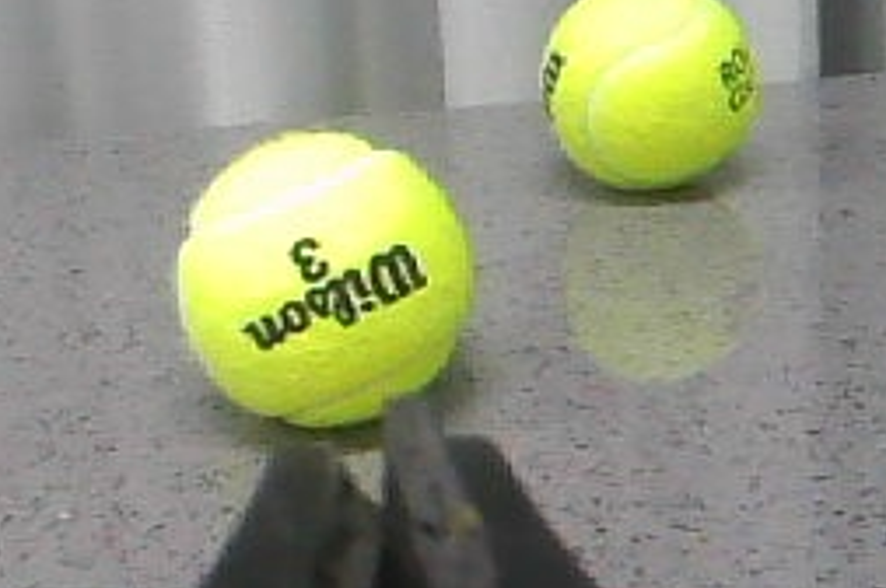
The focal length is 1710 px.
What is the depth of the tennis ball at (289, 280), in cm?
38.8
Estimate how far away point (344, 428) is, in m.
0.401
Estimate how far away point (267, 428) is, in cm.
40.5
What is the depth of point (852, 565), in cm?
32.6
